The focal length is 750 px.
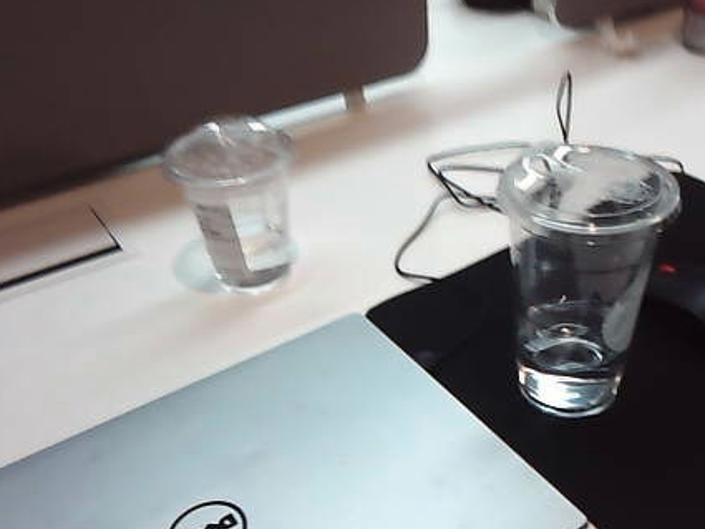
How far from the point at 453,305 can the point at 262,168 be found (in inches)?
6.67

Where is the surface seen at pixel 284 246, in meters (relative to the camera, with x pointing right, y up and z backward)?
(-0.053, 0.014, -0.600)

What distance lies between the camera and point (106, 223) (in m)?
0.714

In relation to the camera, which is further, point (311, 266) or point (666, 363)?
point (311, 266)

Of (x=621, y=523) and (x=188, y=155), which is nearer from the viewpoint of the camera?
(x=621, y=523)

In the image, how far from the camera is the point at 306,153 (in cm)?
80.3

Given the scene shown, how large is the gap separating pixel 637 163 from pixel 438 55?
2.129 ft

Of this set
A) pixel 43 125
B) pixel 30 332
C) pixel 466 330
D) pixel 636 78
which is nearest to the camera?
pixel 466 330

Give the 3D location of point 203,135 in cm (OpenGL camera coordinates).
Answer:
(-11.0, 9.6, -58.5)

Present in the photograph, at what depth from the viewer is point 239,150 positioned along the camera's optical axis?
565mm

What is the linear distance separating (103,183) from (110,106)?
78mm

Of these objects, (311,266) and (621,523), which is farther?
(311,266)

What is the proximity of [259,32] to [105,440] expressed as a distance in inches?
18.53

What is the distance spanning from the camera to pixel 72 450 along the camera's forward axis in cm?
44.9

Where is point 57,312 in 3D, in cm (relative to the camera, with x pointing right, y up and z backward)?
(-22.4, -3.8, -60.2)

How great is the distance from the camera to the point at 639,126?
79.0 cm

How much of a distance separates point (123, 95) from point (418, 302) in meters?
0.370

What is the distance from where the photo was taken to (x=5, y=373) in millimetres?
547

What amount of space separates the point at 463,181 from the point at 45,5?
388mm

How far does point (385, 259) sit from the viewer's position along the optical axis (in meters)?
0.624

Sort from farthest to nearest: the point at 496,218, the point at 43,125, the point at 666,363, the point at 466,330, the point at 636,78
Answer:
the point at 636,78 → the point at 43,125 → the point at 496,218 → the point at 466,330 → the point at 666,363

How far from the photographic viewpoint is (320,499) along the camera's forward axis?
39.9 centimetres

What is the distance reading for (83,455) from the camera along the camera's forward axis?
444 millimetres
